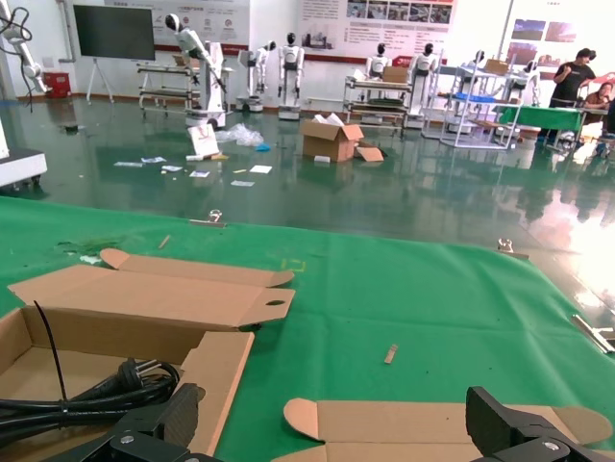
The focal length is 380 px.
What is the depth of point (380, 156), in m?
4.53
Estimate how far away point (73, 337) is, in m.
0.41
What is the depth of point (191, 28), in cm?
582.4
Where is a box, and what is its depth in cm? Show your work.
Location: (332, 141)
Edge pixels: (303, 139), (354, 144)
Span in the image = sqrt((354 - 303)^2 + (144 - 139)^2) = 51 px
Physical span: about 57.5 cm
Depth = focal length * physical span / span in the image = 380 * 57.5 / 51 = 428.4 cm
